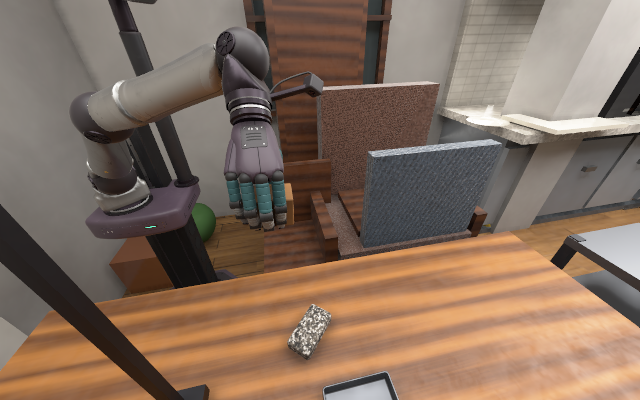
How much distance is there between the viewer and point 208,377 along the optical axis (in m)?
0.572

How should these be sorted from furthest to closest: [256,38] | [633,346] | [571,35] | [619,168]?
[619,168] → [571,35] → [633,346] → [256,38]

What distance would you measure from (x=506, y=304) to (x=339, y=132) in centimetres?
101.5

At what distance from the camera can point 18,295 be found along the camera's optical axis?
99.5cm

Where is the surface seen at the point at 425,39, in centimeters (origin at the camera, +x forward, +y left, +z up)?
(184.7, -84.2, 128.1)

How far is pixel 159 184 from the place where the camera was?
0.884 m

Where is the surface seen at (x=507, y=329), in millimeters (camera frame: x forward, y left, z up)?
(651, -528, -365)

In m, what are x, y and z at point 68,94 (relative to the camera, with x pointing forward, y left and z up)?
(1.371, 1.491, 0.626)

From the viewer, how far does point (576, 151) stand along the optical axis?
5.719ft

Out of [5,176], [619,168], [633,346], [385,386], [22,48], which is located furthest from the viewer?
[619,168]

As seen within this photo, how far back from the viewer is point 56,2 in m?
1.352

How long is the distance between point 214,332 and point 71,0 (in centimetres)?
205.9

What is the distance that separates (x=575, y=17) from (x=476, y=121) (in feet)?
2.194

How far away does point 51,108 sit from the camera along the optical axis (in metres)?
1.254

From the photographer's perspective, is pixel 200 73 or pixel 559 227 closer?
pixel 200 73

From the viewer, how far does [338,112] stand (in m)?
1.224

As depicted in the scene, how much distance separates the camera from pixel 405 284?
782mm

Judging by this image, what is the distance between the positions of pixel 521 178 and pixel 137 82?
2247 millimetres

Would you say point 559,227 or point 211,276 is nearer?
point 211,276

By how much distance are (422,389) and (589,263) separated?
214.1cm

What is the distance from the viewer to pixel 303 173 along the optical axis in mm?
1308

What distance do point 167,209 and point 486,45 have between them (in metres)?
2.542

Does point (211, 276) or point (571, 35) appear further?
point (571, 35)
